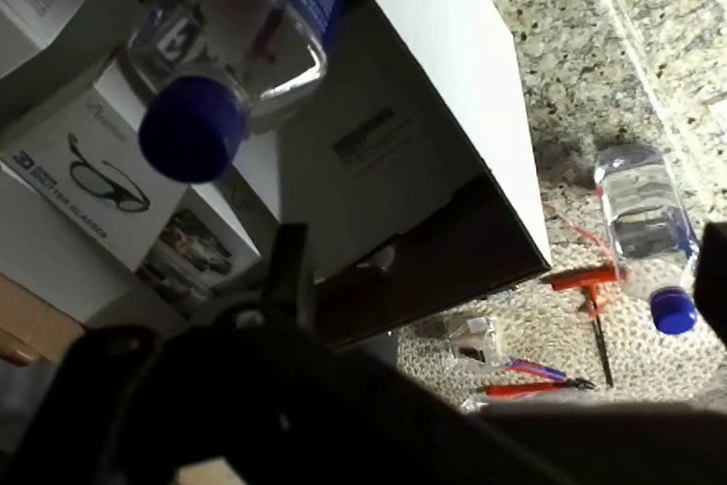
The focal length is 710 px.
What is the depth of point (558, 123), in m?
0.628
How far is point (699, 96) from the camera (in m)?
0.734
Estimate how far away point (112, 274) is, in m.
0.444
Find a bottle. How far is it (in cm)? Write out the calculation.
Position in the image: (654, 242)
Edge pixels: (612, 249), (691, 229)
Span in the image = sqrt((691 - 612)**2 + (249 - 229)**2) = 81 px
True span ~ 6.3 cm
Depth = focal length * true span / span in the image = 710 * 6.3 / 81 = 55.2 cm
